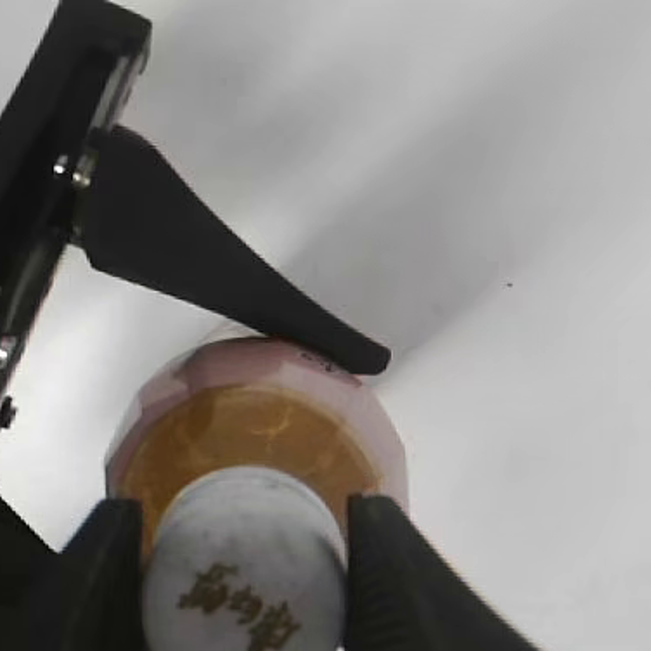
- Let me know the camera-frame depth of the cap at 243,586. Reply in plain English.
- Somewhere near 4.5 in.
